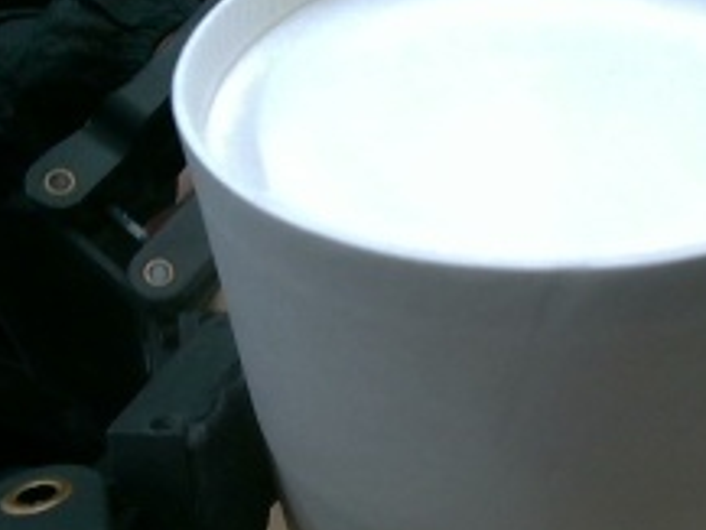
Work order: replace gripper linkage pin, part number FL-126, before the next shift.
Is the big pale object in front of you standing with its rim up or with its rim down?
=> Its rim is facing up.
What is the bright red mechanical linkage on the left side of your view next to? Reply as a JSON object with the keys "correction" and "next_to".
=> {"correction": "the linkage is dark, nearly black, not bright red", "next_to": "a large white cup-like object"}
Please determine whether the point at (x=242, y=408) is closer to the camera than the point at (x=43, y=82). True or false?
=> true
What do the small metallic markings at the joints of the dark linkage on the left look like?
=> round, brassy rings
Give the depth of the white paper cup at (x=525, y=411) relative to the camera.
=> 1.9 in
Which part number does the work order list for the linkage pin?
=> FL-126
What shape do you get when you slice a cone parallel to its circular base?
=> a circle
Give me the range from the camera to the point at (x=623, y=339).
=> 1.7 in
